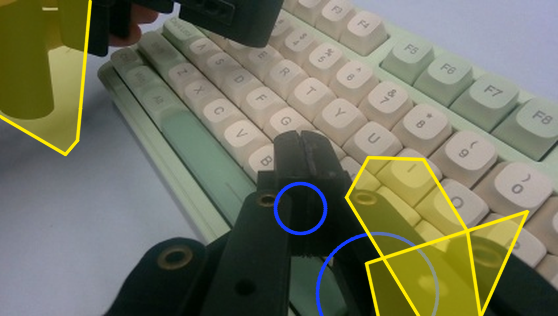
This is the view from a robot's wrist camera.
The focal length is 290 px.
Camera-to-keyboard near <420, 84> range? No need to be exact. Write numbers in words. Thirteen centimetres.
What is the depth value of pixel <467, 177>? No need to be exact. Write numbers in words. Ten centimetres.
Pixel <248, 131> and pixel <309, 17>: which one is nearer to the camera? Pixel <248, 131>.
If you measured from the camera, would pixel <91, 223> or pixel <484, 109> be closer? Pixel <484, 109>.
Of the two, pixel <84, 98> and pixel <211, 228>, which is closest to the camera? Pixel <211, 228>.
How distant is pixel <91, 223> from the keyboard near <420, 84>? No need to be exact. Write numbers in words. Eighteen centimetres.
